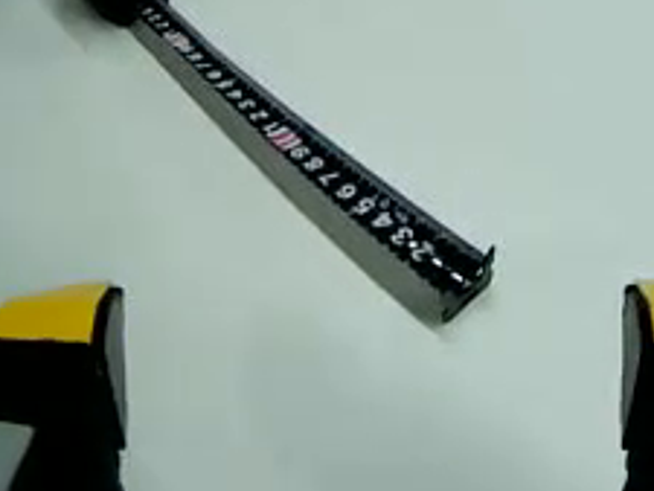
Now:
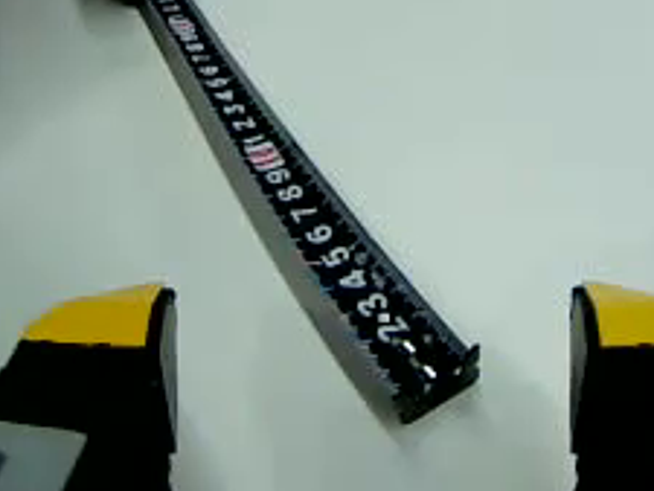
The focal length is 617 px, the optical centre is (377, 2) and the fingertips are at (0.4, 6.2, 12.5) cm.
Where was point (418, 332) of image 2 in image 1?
[443, 250]
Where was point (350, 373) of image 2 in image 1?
[393, 292]
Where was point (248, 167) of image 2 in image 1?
[274, 148]
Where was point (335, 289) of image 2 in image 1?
[370, 228]
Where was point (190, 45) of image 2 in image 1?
[190, 55]
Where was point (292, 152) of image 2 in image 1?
[306, 132]
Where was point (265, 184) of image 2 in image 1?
[292, 159]
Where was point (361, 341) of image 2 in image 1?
[401, 262]
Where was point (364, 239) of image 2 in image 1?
[386, 190]
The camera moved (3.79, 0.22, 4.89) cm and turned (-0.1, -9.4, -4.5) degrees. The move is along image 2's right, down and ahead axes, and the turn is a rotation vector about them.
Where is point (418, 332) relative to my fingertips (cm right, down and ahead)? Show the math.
Match in image 1: (443, 250)
Lens distortion: significant, but it mostly cancels in the depth
Without the rotation = (443, 250) rotated by (0.1, 9.4, 4.5) degrees = (527, 265)
Shift in x = 527 - 418 = 109 px
Pixels from centre = 527 - 377 = 150 px
Depth = (focal length · move right - pixels from centre · move ahead) / shift = (617 · 3.79 - 150 · 4.89) / 109 = (2338.43 - 733.5) / 109 = 1604.93 / 109 = 14.7 cm
Right of the camera ≈ 1.1 cm
Down from the camera ≈ 8.7 cm
From the fingertips = (right, down, depth) - fingertips = (1.1, 8.7, 14.7) - (0.4, 6.2, 12.5) = (0.7, 2.5, 2.2) cm
Between the fingers? no
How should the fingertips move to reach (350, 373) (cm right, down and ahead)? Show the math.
Match in image 1: (393, 292)
Lens distortion: significant, but it mostly cancels in the depth
Without the rotation = (393, 292) rotated by (0.1, 9.4, 4.5) degrees = (472, 299)
Shift in x = 472 - 350 = 122 px
Pixels from centre = 472 - 377 = 95 px
Depth = (focal length · move right - pixels from centre · move ahead) / shift = (617 · 3.79 - 95 · 4.89) / 122 = (2338.43 - 464.55) / 122 = 1873.88 / 122 = 15.4 cm
Right of the camera ≈ -0.8 cm
Down from the camera ≈ 10.6 cm
From the fingertips = (right, down, depth) - fingertips = (-0.8, 10.6, 15.4) - (0.4, 6.2, 12.5) = (-1.2, 4.4, 2.9) cm
Between the fingers? no
